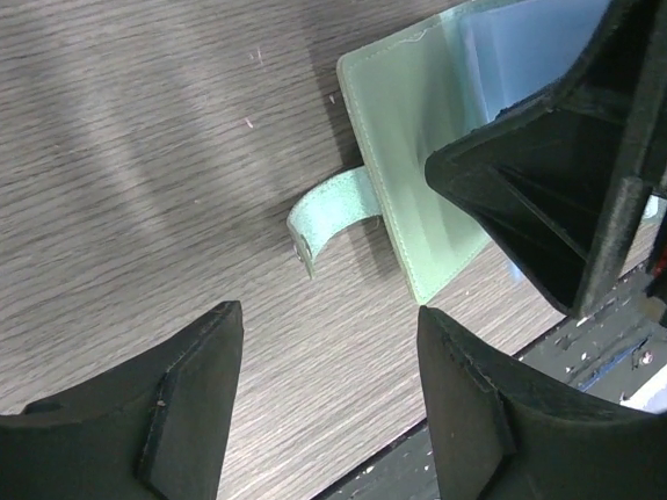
Identify the one closer to the camera: the spot at pixel <388, 457> or the spot at pixel <484, 224>. Reply in plain English.
The spot at pixel <484, 224> is the nearer one.
Estimate depth: the spot at pixel <599, 66>. Reply in plain English.
10.6 cm.
What's the range from the camera to the spot at pixel <500, 446>? Reply in plain English.
I'd say 7.3 cm.
In this picture, how far from the camera is the spot at pixel <407, 487>? Reply in plain English.
It's roughly 27.4 cm from the lens.
In this image, is the spot at pixel <296, 113> over 8 cm away from the camera? Return a boolean.
true
Give the depth of the spot at pixel <180, 226> relative to the camera. Reply in plain English.
It's 17.4 cm away.
